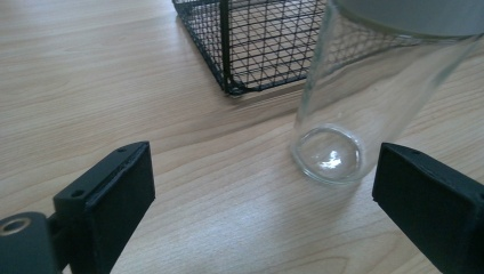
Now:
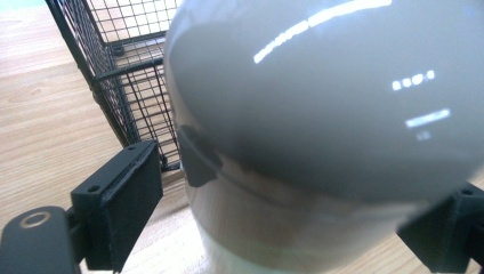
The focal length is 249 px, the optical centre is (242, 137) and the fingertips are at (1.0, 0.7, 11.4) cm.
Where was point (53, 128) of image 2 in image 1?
[140, 63]
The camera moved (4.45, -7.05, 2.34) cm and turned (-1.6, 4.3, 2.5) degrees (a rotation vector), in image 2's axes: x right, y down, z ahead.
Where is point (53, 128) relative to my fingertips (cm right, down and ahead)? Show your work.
Same point in image 1: (140, 63)
Lens distortion: small
With the camera's turn undone = (140, 63) rotated by (1.6, -4.3, -2.5) degrees = (113, 58)
Parallax in y = 58 − 128 = -70 px
Pixels from centre = 58 − 137 = -79 px
Depth = (focal length × move down − pixels from centre × move ahead) ÷ parallax = (249 × (-7.05) − (-79) × 2.34) ÷ (-70) = (-1755.45 − (-184.86)) ÷ (-70) = -1570.59 ÷ (-70) = 22.4 cm
Right of the camera ≈ -17.2 cm
Down from the camera ≈ -0.8 cm
Offset = (right, down, depth) − fingertips = (-17.2, -0.8, 22.4) − (1.0, 0.7, 11.4) = (-18.2, -1.5, 11.0) cm
Between the fingers? no
